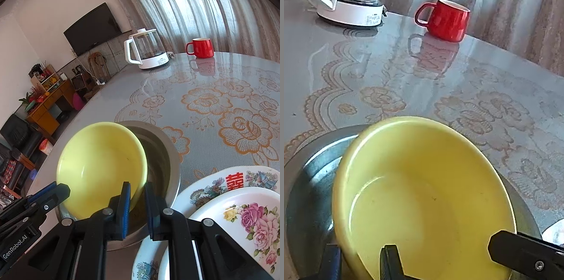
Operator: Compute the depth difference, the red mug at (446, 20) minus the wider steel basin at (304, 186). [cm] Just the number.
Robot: 48.3
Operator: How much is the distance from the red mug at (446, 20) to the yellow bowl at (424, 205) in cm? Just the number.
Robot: 54.9
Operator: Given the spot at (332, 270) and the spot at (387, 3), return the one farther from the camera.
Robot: spot at (387, 3)
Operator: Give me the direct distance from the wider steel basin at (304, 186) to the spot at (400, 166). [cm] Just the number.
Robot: 6.3
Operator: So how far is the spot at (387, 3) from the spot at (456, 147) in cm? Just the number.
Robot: 168.5
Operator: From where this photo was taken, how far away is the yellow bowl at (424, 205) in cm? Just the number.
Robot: 19.4
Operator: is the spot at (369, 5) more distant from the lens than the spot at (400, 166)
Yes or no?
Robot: yes
